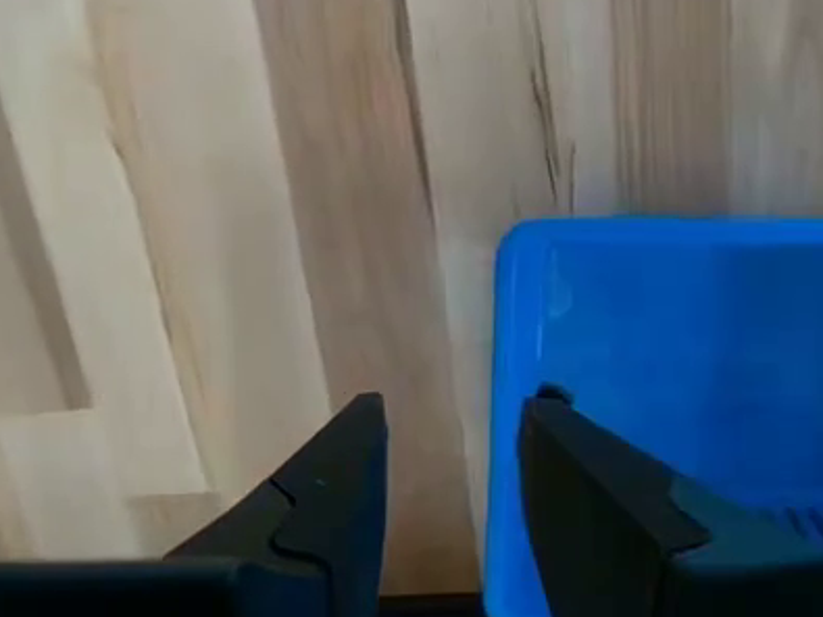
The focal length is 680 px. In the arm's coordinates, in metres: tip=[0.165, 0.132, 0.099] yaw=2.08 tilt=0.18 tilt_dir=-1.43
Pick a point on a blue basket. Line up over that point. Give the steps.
Blue basket: at (803, 355)
Where the gripper would land: (483, 266)
Error right in the image: about 0.099 m
Error up in the image: about -0.026 m
Image right, in the arm's axes = (cos(yaw), sin(yaw)) = (cos(2.08), sin(2.08)) = (-0.487, 0.873)
Image up, in the arm's axes = (-sin(yaw), cos(yaw)) = (-0.873, -0.487)
Move = error right * image right + error up * image up = 0.099 * (-0.487, 0.873) + (-0.026) * (-0.873, -0.487) = (-0.026, 0.099) m
Target = tip + move = (0.165, 0.132) + (-0.026, 0.099) = (0.139, 0.231) m
Distance to move = sqrt((-0.026)^2 + 0.099^2) = 0.102 m
Lined up already (within 0.02 m)? 0.102 >= 0.02, so no
